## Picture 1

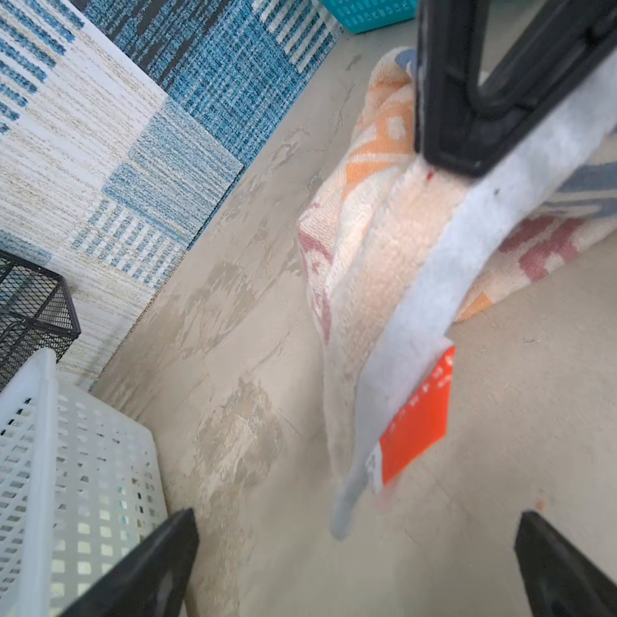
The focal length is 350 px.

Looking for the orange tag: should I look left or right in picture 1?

Right

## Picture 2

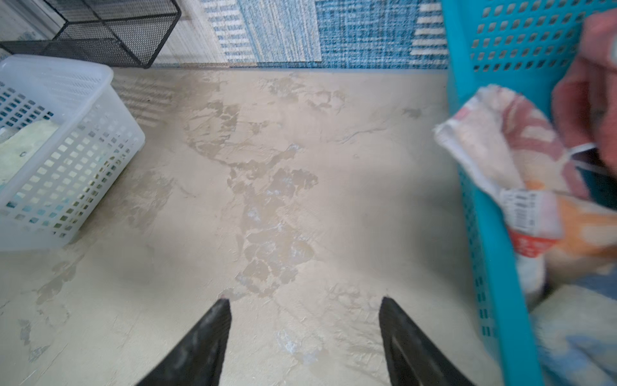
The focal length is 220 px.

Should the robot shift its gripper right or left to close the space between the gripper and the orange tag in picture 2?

Right

